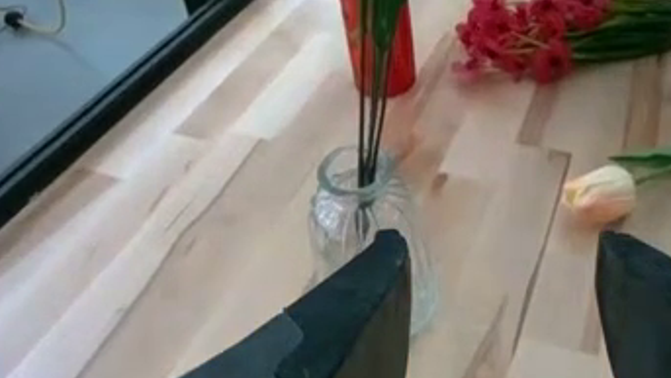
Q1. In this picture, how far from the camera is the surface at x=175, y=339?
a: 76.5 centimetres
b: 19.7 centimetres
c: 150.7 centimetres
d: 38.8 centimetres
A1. d

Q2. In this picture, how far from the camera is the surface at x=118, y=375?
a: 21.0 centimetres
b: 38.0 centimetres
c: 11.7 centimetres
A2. b

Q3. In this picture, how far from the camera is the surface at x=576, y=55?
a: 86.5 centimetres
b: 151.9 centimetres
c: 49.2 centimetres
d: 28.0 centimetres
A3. c

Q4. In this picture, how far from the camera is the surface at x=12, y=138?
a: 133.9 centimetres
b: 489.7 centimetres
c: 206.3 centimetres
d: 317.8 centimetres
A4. c

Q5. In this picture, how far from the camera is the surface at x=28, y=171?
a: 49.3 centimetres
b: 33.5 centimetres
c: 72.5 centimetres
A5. a

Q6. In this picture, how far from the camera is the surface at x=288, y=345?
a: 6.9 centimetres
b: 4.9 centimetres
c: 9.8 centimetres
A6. a

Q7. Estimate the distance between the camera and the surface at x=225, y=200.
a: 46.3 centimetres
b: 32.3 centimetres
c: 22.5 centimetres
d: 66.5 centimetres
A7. a

